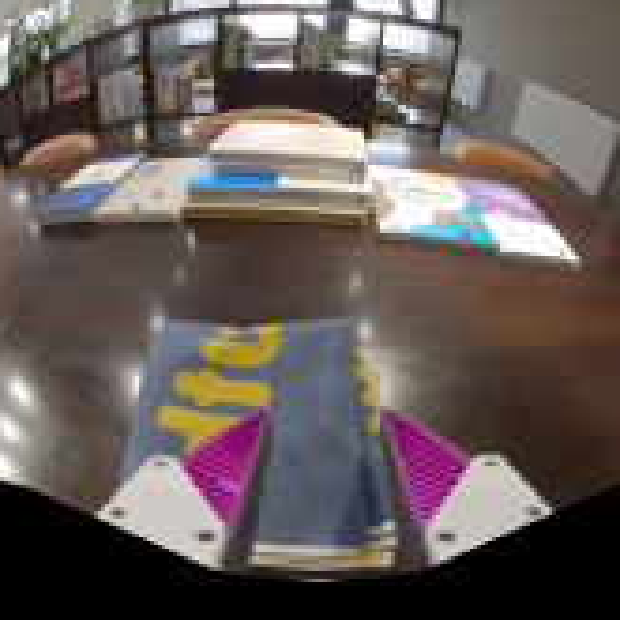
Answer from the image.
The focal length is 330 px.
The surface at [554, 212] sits 56.9 centimeters from the camera.
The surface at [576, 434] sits 22.8 centimeters from the camera.
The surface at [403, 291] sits 35.9 centimeters from the camera.
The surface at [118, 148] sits 67.3 centimeters from the camera.
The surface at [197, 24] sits 346.8 centimeters from the camera.
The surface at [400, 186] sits 52.6 centimeters from the camera.
